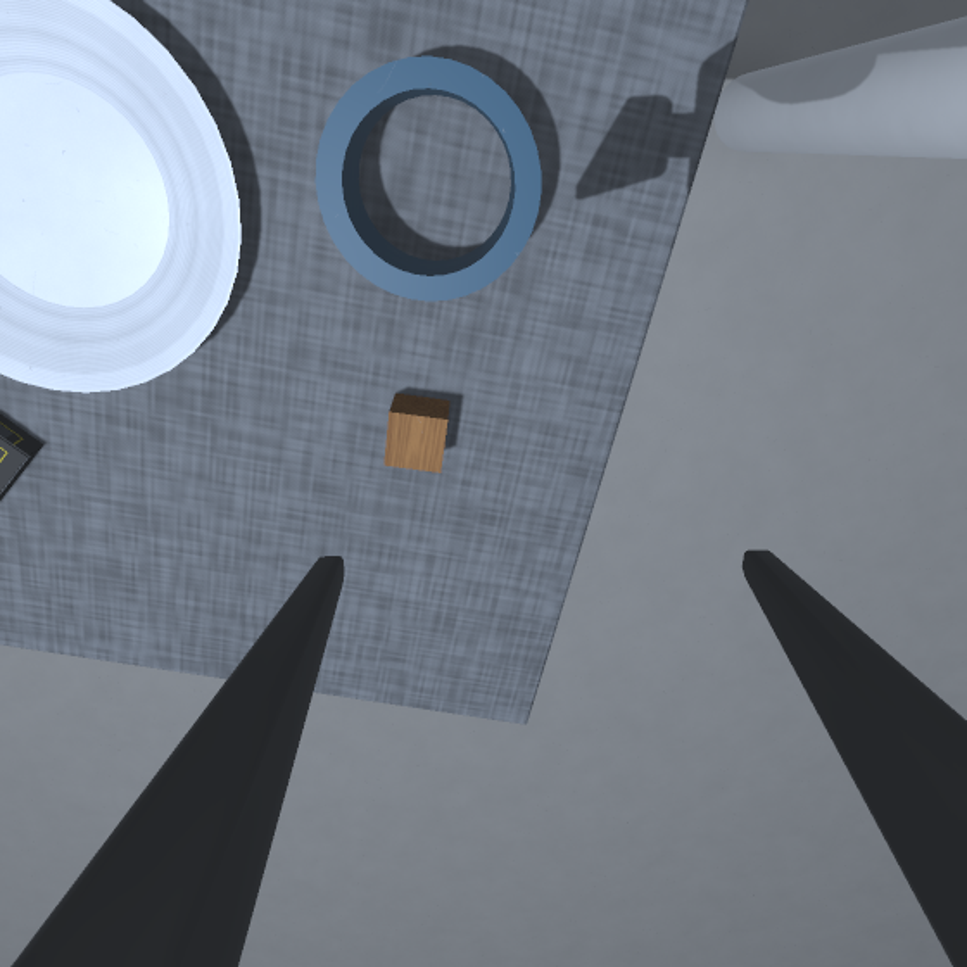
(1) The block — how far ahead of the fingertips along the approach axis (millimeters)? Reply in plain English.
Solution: Only counting the approach direction, the block is forward of the fingertip plane by 248 millimetres.
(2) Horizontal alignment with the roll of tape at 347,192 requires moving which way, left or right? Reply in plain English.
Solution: Measured against the claw, the roll of tape lies left.
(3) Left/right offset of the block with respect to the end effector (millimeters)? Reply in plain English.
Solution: For the fingers to line up with the block, the hand should shift 45 millimetres to the left.
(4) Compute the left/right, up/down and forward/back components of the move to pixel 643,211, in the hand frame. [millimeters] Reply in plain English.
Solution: My fingers reach pixel 643,211 once I move 72 millimetres to the right, 37 millimetres up and 278 millimetres forward.
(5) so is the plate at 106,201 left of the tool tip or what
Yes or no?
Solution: yes
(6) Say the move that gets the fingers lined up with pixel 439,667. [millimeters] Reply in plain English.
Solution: Aligning the claw with pixel 439,667 in the gripper's frame takes 40 millimetres to the left and 257 millimetres down.
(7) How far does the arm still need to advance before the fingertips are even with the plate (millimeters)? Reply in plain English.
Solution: The along-axis distance from the fingertips to the plate works out to 274 millimetres.
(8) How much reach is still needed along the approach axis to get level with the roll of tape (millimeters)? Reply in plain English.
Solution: The approach-axis offset between the TCP and the roll of tape is 242 millimetres.
